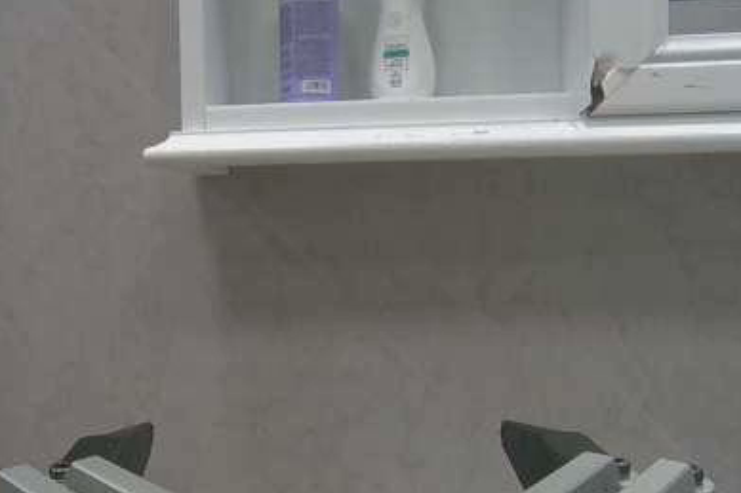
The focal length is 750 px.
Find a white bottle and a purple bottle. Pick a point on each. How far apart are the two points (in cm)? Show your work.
White bottle: at (404, 63), depth ≈ 54.4 cm
Purple bottle: at (311, 63), depth ≈ 55.3 cm
Difference in the image plane ≈ 6.7 cm
Depth difference = 55.3 − 54.4 = 0.9 cm
Total distance = √(difference in the image plane² + depth difference²) = √(6.7² + 0.9²) = 6.8 cm
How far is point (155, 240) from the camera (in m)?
0.64
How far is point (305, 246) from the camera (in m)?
0.62
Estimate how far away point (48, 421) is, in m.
0.66
